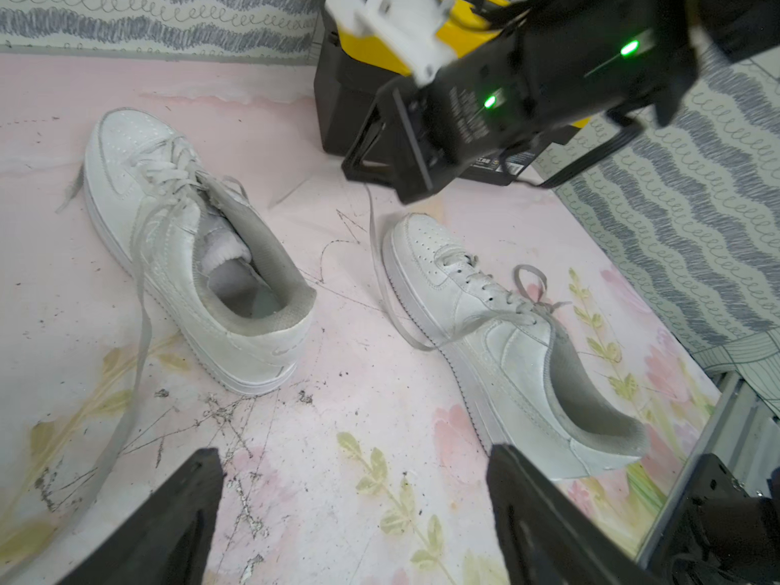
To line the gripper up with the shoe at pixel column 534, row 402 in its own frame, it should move 14.5 centimetres to the right and 12.2 centimetres down.
